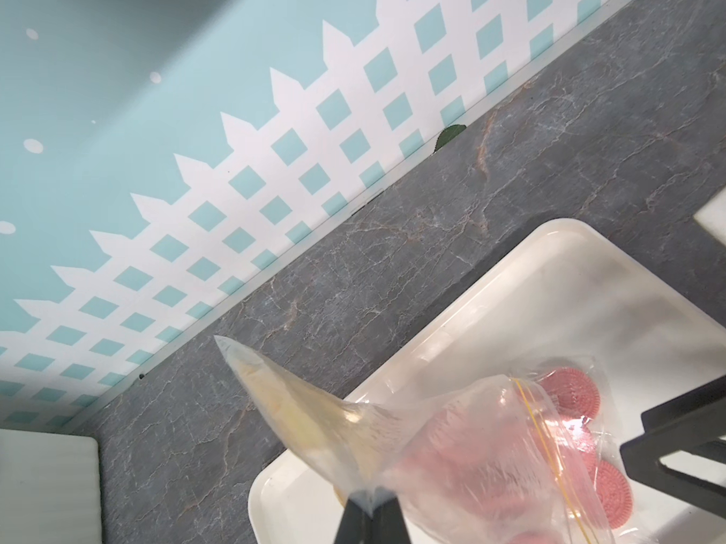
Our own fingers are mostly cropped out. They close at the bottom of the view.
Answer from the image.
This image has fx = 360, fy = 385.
Operator: What's the left-right separation from the fingertips to the tray @ 569,234 in mm? A rough figure will do. Number only. Positive means right.
Robot: 175
Operator: Would moving the gripper 400 mm in its pointing direction leave it still before the tray @ 569,234?
Robot: No
